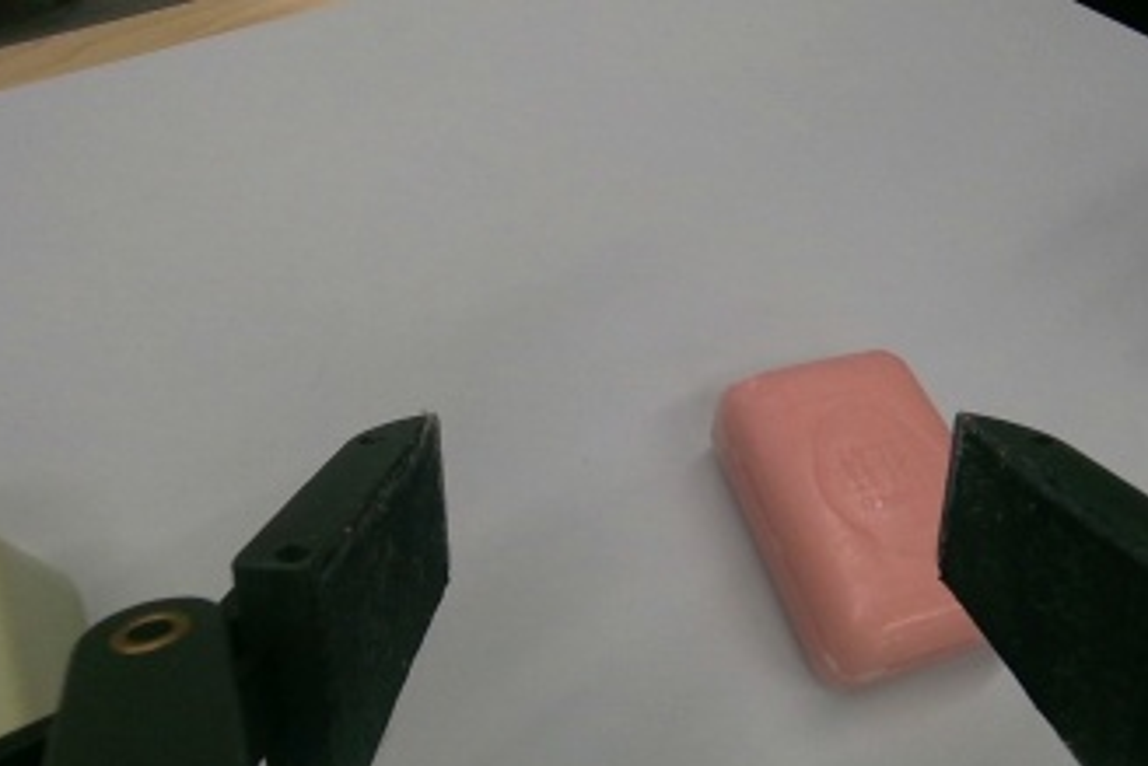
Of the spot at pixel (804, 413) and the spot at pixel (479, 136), the spot at pixel (479, 136) is lower.
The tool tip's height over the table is 79 millimetres.
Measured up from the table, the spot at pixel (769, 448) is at 26 millimetres.
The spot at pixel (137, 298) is 0 millimetres above the table.
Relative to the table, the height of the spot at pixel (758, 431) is 26 millimetres.
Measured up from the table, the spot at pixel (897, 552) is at 28 millimetres.
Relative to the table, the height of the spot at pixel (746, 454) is 22 millimetres.
